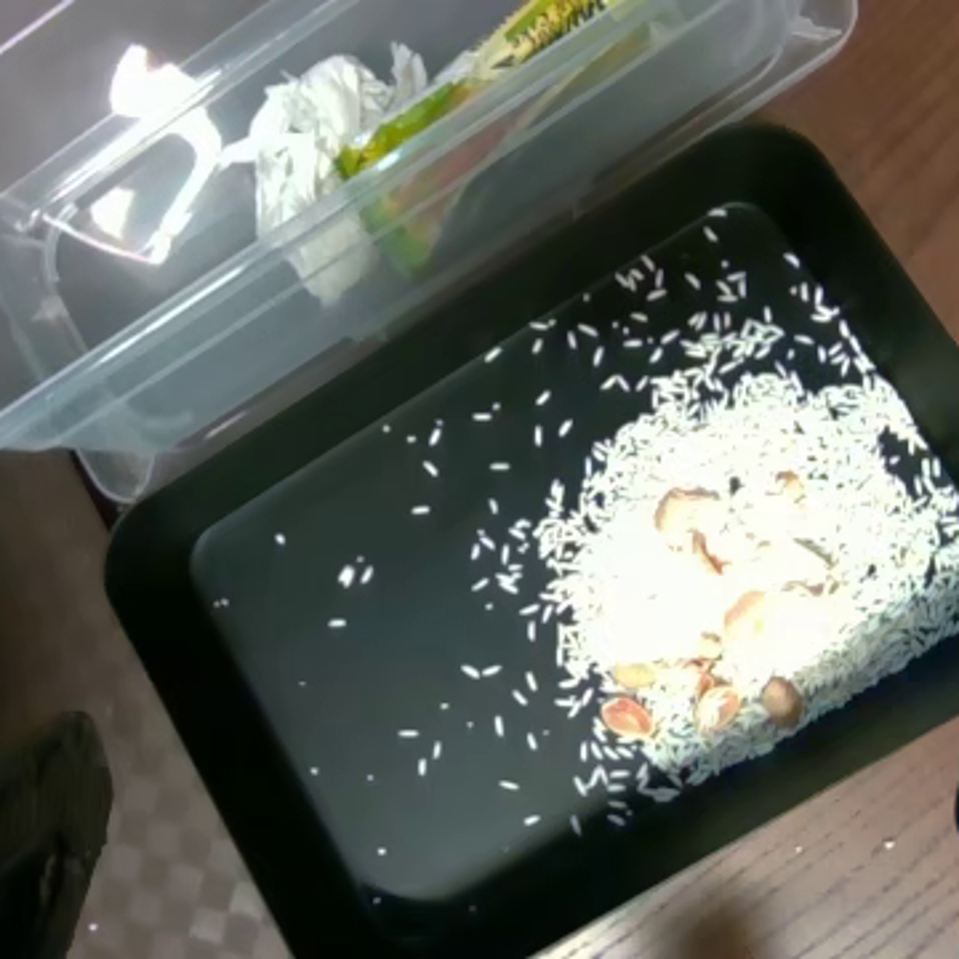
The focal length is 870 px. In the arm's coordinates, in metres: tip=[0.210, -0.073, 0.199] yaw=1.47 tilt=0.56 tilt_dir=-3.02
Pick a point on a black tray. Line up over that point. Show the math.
Black tray: at (403, 867)
Going straight down, the gripper lands at: (605, 646)
Offset right in the picture ≈ -0.070 m
Offset up in the picture ≈ -0.078 m
Picture right, in the arm's axes = (cos(yaw), sin(yaw)) = (cos(1.47), sin(1.47)) = (0.101, 0.995)
Picture up, in the arm's axes = (-sin(yaw), cos(yaw)) = (-0.995, 0.101)
Move = offset right × picture right + offset up × picture up = -0.070 × (0.101, 0.995) + (-0.078) × (-0.995, 0.101) = (0.071, -0.078) m
Target = tip + move = (0.210, -0.073) + (0.071, -0.078) = (0.281, -0.151) m
Distance to move = √(0.071² + (-0.078)²) = 0.105 m
Lined up before moving (within 0.02 m)? 0.105 ≥ 0.02, so no
